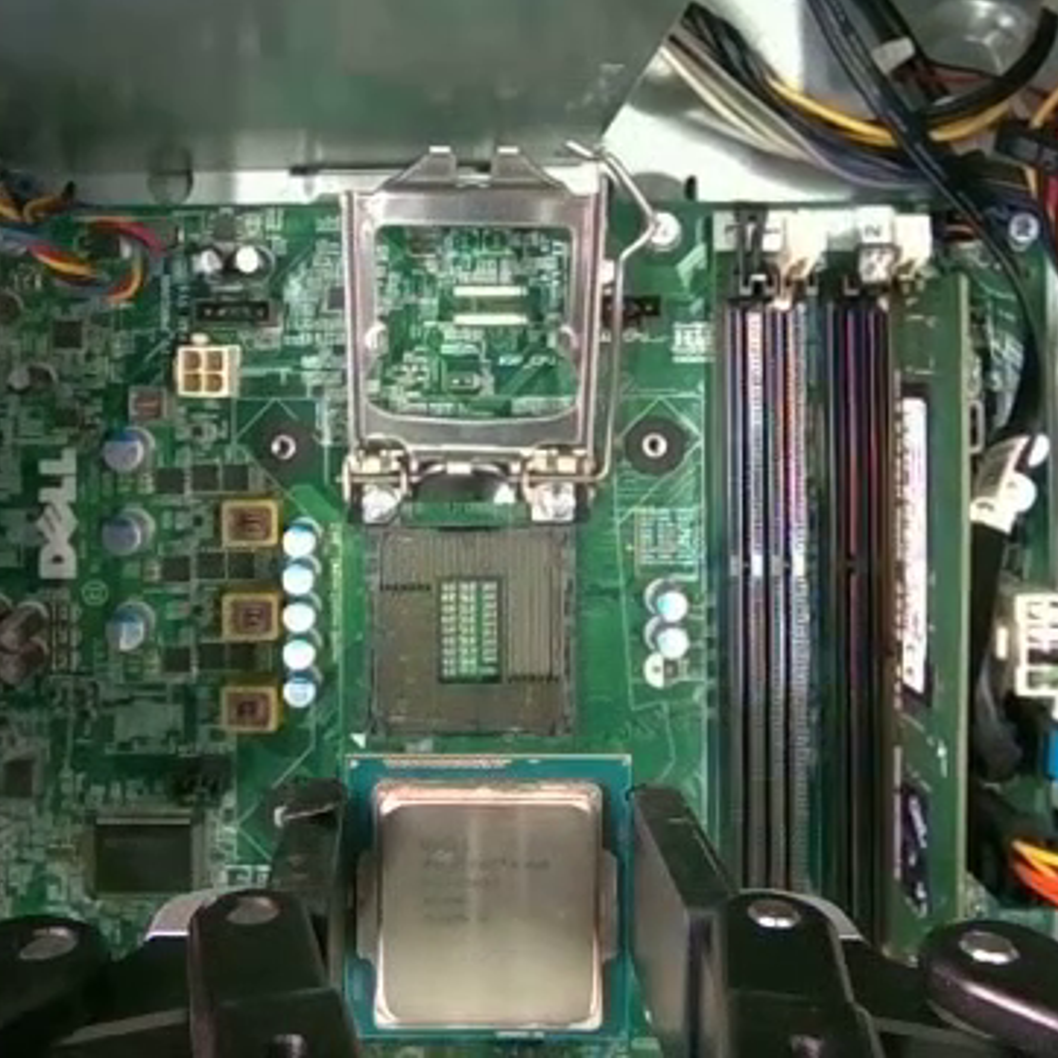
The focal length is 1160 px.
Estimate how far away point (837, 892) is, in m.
0.226
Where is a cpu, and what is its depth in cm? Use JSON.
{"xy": [489, 892], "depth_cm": 14.9}
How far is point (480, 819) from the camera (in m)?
0.149
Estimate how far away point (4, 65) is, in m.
0.165
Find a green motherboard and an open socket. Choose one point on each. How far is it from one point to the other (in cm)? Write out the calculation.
Green motherboard: at (118, 623), depth: about 22.7 cm
Open socket: at (474, 635), depth: about 23.3 cm
Difference across the image: about 7.0 cm
Depth difference = 23.3 - 22.7 = 0.6 cm
Straight-line distance = sqrt(difference across the image^2 + depth difference^2) = sqrt(7.0^2 + 0.6^2) = 7.0 cm
